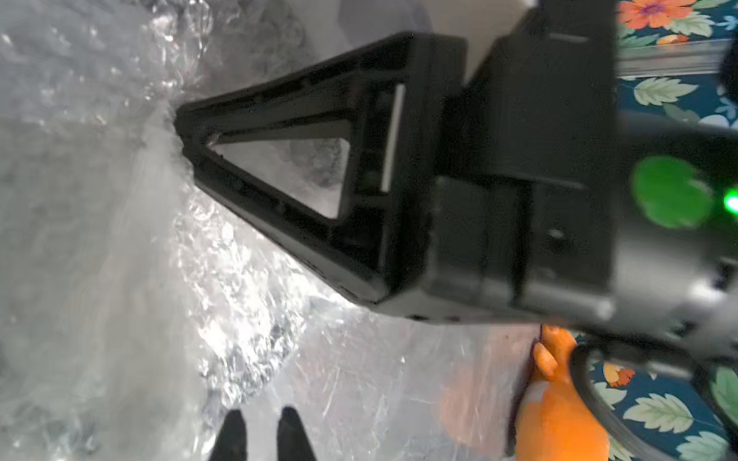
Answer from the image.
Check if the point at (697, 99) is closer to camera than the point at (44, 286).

Nope

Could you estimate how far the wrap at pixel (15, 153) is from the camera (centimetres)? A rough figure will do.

9 centimeters

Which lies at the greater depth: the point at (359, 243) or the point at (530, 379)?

The point at (530, 379)

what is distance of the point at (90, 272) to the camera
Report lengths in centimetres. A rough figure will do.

11 centimeters

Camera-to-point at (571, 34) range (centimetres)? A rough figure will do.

9 centimeters

